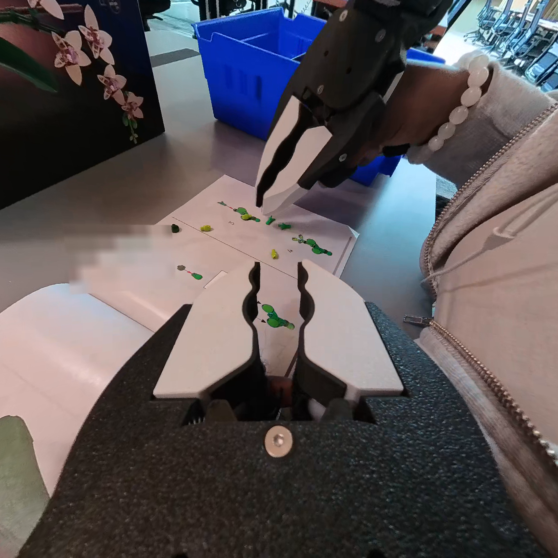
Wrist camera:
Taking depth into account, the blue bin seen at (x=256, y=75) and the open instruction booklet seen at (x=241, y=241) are 21.8 centimetres apart.
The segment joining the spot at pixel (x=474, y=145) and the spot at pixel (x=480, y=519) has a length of 22.7 centimetres.
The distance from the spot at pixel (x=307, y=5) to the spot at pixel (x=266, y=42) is 482.7 centimetres.
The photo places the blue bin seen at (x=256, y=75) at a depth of 28.4 centimetres.
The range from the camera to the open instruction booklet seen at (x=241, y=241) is 22.6 centimetres.
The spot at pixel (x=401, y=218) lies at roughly 28.7 centimetres from the camera.
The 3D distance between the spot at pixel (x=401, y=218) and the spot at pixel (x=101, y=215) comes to 32.4 centimetres.
